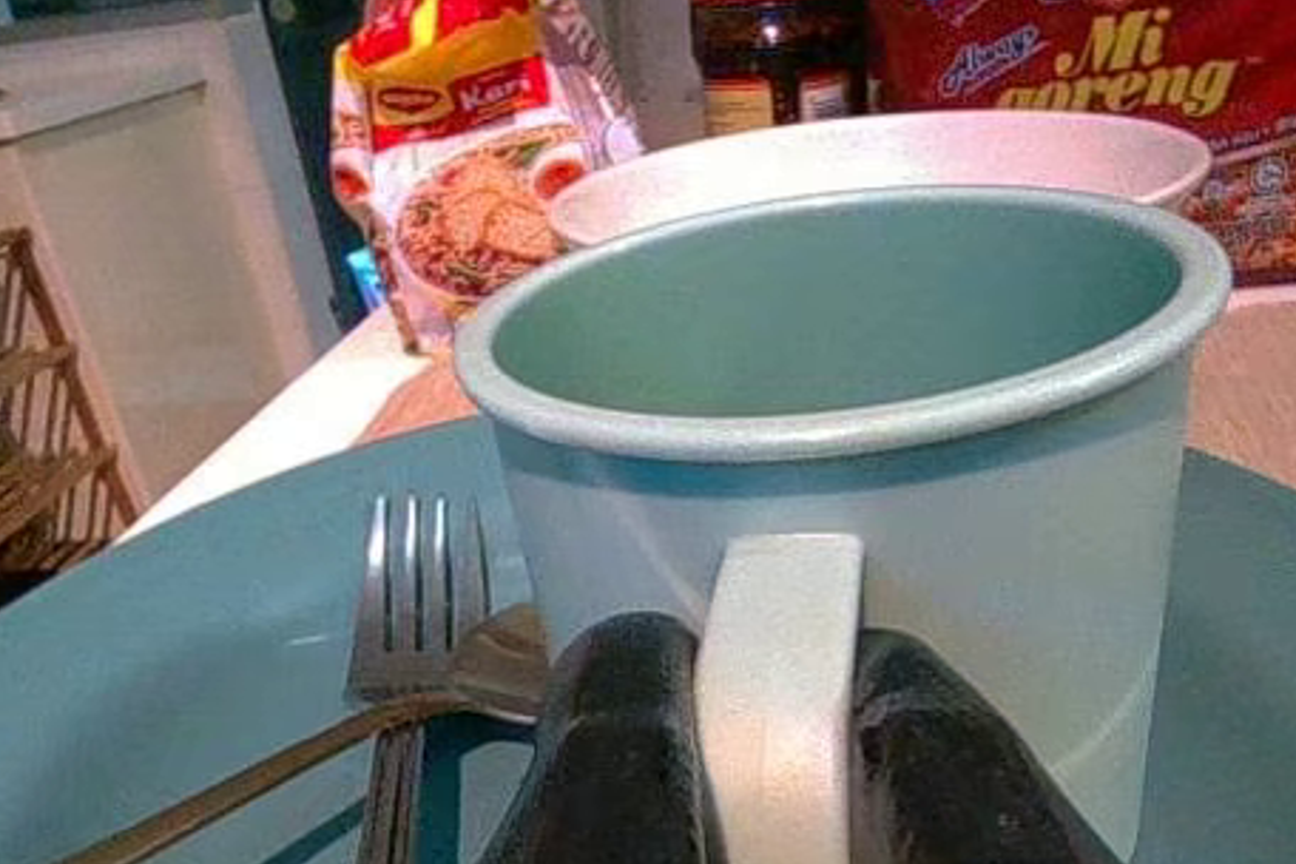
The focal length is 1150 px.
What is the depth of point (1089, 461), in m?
0.106
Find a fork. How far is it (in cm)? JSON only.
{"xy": [422, 595], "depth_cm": 22.2}
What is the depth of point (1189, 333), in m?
0.108
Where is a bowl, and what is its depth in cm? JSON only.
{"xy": [1135, 160], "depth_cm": 28.3}
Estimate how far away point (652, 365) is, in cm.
17.1
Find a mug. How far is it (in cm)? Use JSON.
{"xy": [908, 345], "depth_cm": 17.0}
